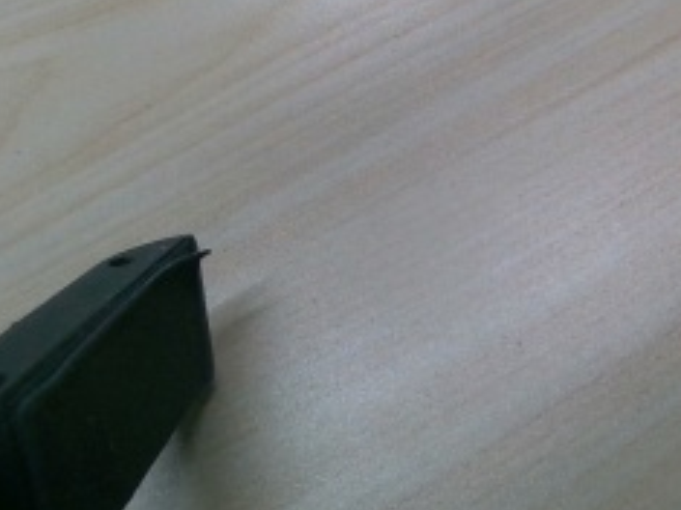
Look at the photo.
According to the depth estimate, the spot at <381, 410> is 101 millimeters from the camera.
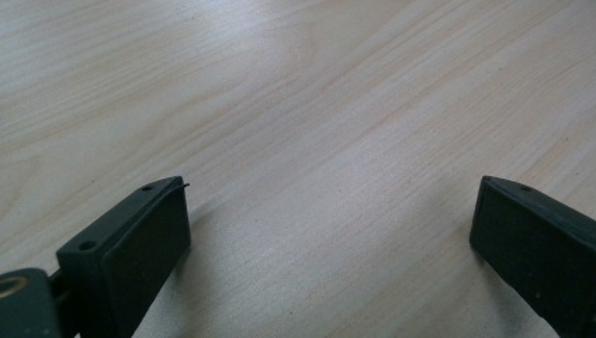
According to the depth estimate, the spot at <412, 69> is 138 millimeters from the camera.
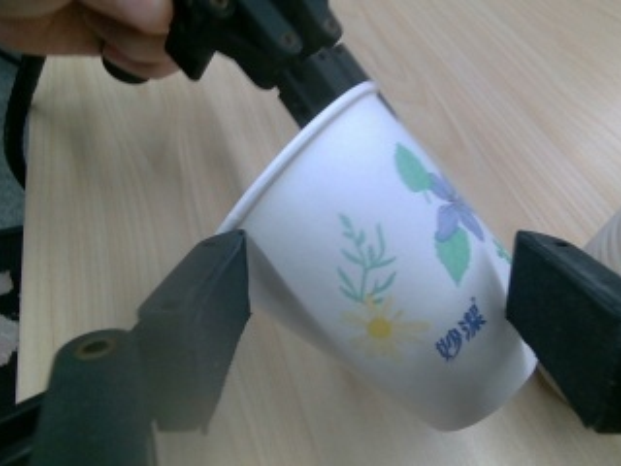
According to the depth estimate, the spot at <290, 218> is 88 millimeters from the camera.
